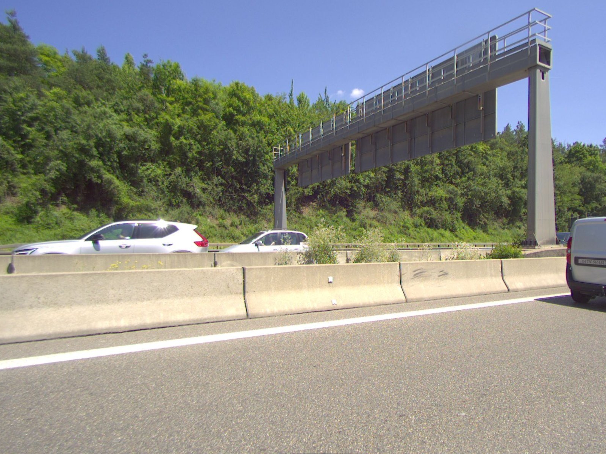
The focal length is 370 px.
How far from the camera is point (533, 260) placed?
410 inches

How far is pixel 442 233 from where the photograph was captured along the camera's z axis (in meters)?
43.4

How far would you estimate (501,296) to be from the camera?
8.25 m

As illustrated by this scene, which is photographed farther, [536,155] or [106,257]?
[536,155]

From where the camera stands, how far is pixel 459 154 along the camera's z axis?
5055 centimetres

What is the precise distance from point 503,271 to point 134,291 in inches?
349

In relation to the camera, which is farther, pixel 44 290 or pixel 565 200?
pixel 565 200

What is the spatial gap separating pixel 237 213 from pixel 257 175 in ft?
13.2

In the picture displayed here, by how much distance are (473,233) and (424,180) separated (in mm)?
9405

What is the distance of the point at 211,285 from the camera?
6.24 metres

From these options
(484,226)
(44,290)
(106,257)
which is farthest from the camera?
(484,226)

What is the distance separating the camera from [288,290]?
6.77m

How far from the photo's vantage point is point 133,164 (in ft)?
106

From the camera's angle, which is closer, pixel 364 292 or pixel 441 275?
pixel 364 292

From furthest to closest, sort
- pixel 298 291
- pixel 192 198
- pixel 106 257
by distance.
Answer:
1. pixel 192 198
2. pixel 106 257
3. pixel 298 291

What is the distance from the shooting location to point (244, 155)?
37.5 m

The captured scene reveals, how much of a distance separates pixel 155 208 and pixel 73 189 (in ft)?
22.5

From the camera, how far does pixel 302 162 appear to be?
95.2 ft

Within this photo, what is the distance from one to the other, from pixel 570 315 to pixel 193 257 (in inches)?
293

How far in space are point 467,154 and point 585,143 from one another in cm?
4392

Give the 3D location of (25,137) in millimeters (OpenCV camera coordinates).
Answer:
(-20786, -6473, 29096)

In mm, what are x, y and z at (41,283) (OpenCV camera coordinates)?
(-3491, 730, 5174)

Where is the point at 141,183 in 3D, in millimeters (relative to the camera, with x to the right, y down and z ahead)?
(-13770, -3550, 32590)
